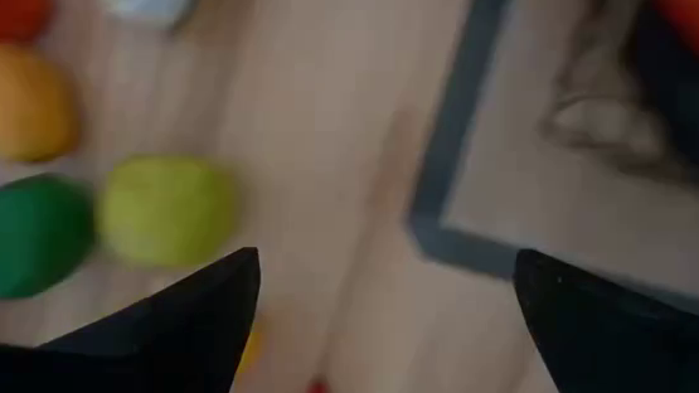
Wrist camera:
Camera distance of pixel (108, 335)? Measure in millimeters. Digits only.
62
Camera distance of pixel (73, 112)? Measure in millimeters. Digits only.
270
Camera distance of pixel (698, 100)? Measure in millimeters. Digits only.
228
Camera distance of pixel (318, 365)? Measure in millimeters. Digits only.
290
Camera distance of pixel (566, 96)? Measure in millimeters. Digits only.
257
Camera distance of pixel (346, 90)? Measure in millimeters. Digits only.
267
